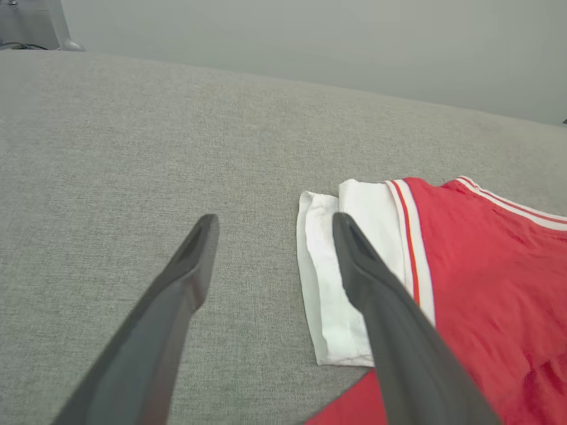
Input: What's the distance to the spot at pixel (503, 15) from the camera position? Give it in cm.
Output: The camera sees the spot at pixel (503, 15) at a depth of 51.6 cm.
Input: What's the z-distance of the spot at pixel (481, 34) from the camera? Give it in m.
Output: In this image, the depth of the spot at pixel (481, 34) is roughly 0.544 m.
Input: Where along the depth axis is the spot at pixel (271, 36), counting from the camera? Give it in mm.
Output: The spot at pixel (271, 36) is at a depth of 531 mm.
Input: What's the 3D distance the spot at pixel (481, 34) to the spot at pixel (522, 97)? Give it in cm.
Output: As the crow flies, the spot at pixel (481, 34) to the spot at pixel (522, 97) is 22.0 cm.
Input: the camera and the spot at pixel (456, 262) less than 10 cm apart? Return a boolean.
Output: false
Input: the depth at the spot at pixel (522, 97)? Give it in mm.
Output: The distance from the camera to the spot at pixel (522, 97) is 663 mm.
